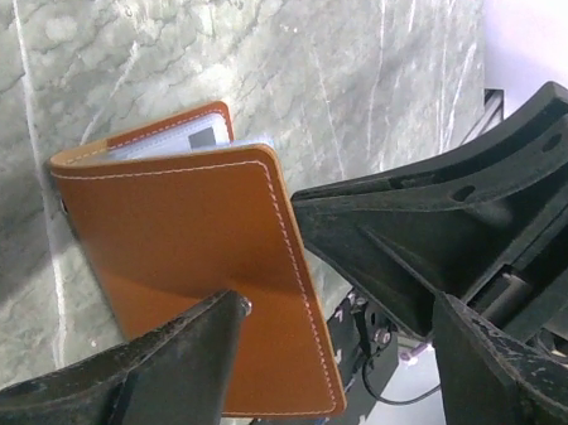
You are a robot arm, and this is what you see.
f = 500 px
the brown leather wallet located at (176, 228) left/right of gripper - Left.
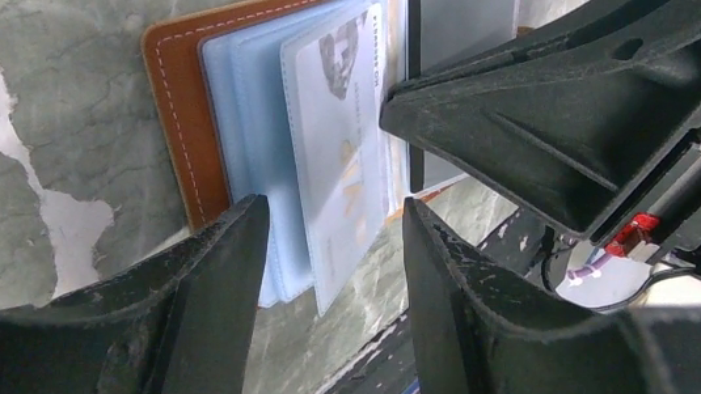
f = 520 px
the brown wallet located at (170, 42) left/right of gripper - Left.
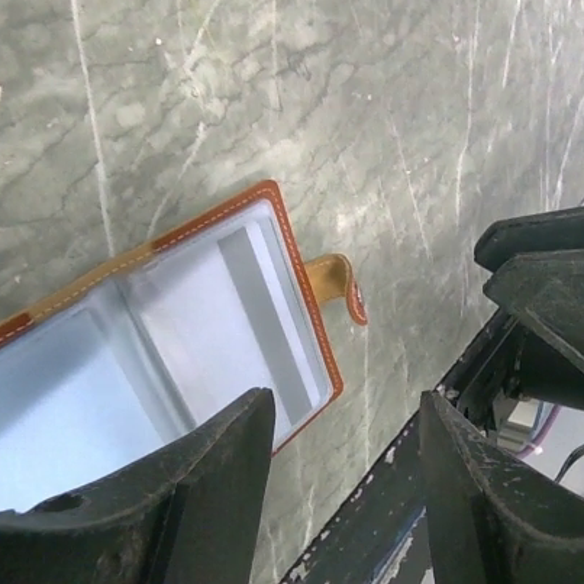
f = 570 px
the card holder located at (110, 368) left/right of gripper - Left.
